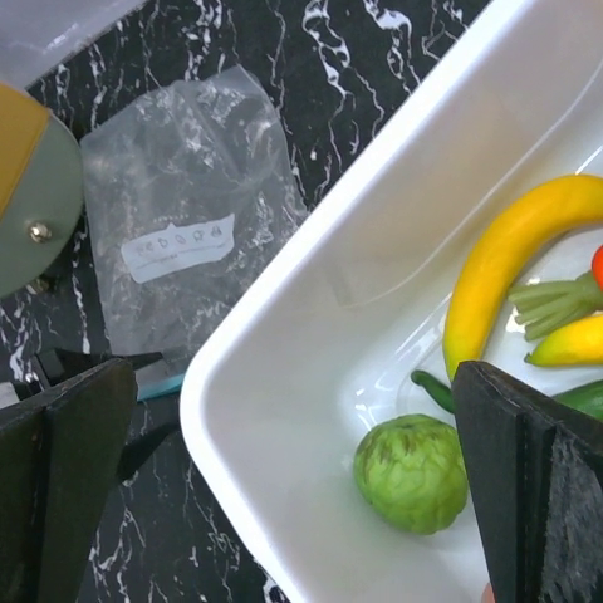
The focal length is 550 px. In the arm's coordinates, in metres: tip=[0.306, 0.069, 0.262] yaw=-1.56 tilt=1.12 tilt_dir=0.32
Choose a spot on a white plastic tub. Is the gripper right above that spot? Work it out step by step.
White plastic tub: pixel (559, 74)
Where the gripper would land: (501, 380)
Error right in the picture ~ 0.058 m
Error up in the picture ~ 0.159 m
Picture right, in the arm's axes = (cos(yaw), sin(yaw)) = (cos(-1.56), sin(-1.56)) = (0.011, -1.000)
Picture up, in the arm's axes = (-sin(yaw), cos(yaw)) = (1.000, 0.011)
Move = error right * picture right + error up * picture up = 0.058 * (0.011, -1.000) + 0.159 * (1.000, 0.011) = (0.160, -0.056) m
Target = tip + move = (0.306, 0.069) + (0.160, -0.056) = (0.466, 0.013) m
Distance to move = sqrt(0.160**2 + (-0.056)**2) = 0.170 m
Lined up (within 0.02 m)? 0.170 >= 0.02, so no
